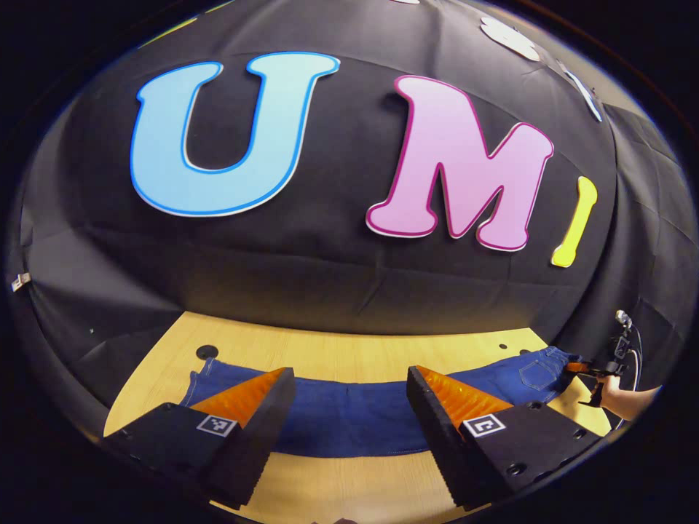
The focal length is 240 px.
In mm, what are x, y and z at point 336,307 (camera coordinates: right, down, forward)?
(-27, 109, 480)

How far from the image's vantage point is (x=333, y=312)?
0.493m

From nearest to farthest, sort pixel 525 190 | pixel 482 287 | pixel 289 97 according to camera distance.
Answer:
pixel 289 97
pixel 525 190
pixel 482 287

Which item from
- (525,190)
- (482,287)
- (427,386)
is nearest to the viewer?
(427,386)

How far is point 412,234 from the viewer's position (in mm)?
365

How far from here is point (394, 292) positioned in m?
0.453

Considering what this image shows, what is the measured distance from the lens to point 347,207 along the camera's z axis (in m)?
0.334

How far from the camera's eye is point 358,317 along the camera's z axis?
1.672 feet

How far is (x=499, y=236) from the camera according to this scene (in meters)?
0.380

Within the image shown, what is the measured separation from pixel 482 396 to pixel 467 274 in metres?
0.386

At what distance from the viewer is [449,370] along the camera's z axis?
0.470 metres

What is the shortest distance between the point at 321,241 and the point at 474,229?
0.880 feet

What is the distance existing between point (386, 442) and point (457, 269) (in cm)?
39.3

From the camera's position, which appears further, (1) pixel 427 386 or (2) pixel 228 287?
(2) pixel 228 287

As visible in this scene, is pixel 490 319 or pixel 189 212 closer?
pixel 189 212

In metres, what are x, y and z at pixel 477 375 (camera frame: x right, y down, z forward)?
(0.299, 0.300, 0.426)

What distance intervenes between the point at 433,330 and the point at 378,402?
275 mm

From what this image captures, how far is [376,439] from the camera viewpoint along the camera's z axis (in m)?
0.287

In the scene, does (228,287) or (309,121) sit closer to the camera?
(309,121)

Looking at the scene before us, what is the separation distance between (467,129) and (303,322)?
1.803 ft

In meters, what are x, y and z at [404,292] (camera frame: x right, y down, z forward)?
(0.111, 0.071, 0.456)

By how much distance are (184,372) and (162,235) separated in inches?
12.53

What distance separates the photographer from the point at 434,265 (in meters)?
0.414
